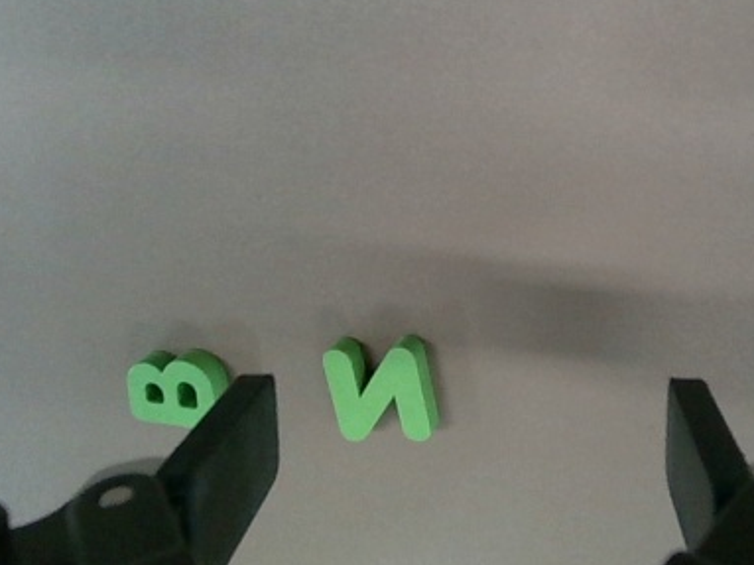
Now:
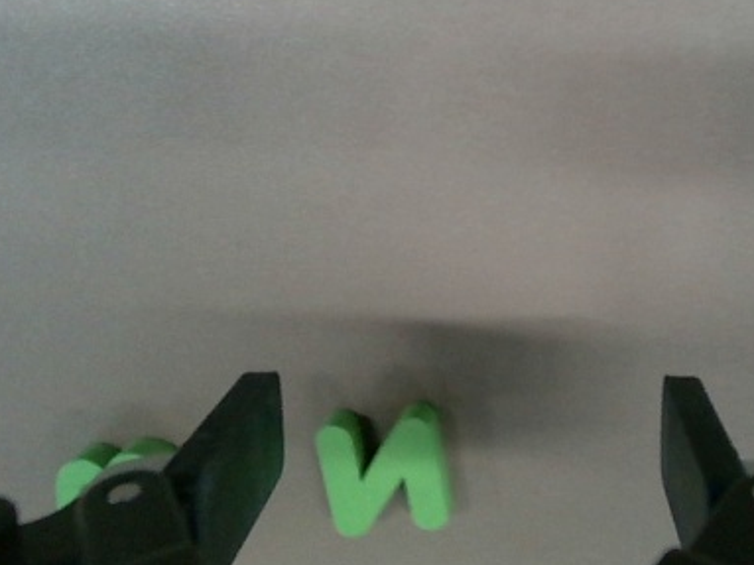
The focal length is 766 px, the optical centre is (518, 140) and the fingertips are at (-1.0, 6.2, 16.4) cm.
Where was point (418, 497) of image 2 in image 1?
[406, 413]
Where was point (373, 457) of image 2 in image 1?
[369, 378]
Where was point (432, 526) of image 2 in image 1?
[418, 438]
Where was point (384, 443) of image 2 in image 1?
[379, 367]
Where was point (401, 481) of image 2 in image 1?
[392, 399]
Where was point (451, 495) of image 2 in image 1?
[436, 413]
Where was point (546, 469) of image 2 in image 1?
[518, 396]
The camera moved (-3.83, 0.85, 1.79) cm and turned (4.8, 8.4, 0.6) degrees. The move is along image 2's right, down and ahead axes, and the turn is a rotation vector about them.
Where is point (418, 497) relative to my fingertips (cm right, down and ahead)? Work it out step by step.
Match in image 1: (406, 413)
Lens distortion: small
Without the rotation = (406, 413) rotated by (-4.8, -8.4, -0.6) degrees = (285, 500)
Shift in x = 285 - 418 = -133 px
Pixels from centre = 285 - 518 = -233 px
Depth = (focal length * move right - pixels from centre * move ahead) / shift = (766 * (-3.83) - (-233) * 1.79) / (-133) = (-2933.78 - (-417.07)) / (-133) = -2516.71 / (-133) = 18.9 cm
Right of the camera = (x - centre x) * depth / focal length = (418 - 518) * 18.9 / 766 = -2.5 cm
Down from the camera = (y - centre y) * depth / focal length = (497 - 140) * 18.9 / 766 = 8.8 cm
Offset = (right, down, depth) - fingertips = (-2.5, 8.8, 18.9) - (-1.0, 6.2, 16.4) = (-1.5, 2.6, 2.5) cm
Is that point where the fingertips would close? no
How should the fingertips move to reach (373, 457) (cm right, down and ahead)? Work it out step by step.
Match in image 1: (369, 378)
Lens distortion: small
Without the rotation = (369, 378) rotated by (-4.8, -8.4, -0.6) degrees = (244, 464)
Shift in x = 244 - 373 = -129 px
Pixels from centre = 244 - 518 = -274 px
Depth = (focal length * move right - pixels from centre * move ahead) / shift = (766 * (-3.83) - (-274) * 1.79) / (-129) = (-2933.78 - (-490.46)) / (-129) = -2443.32 / (-129) = 18.9 cm
Right of the camera = (x - centre x) * depth / focal length = (373 - 518) * 18.9 / 766 = -3.6 cm
Down from the camera = (y - centre y) * depth / focal length = (457 - 140) * 18.9 / 766 = 7.8 cm
Offset = (right, down, depth) - fingertips = (-3.6, 7.8, 18.9) - (-1.0, 6.2, 16.4) = (-2.6, 1.6, 2.5) cm
Is that point where the fingertips would close? no
